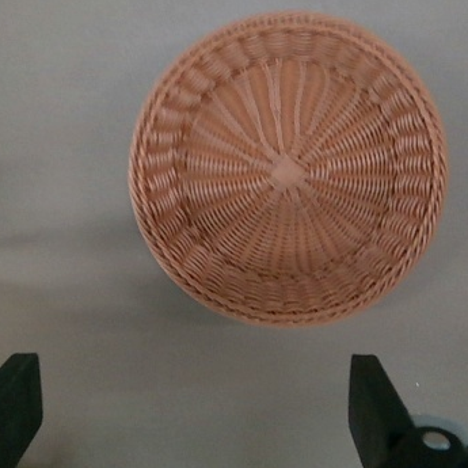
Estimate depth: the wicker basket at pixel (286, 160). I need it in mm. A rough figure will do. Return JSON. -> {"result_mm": 527}
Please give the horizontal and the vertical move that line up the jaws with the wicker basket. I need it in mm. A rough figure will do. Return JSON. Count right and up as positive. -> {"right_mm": 63, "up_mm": 25}
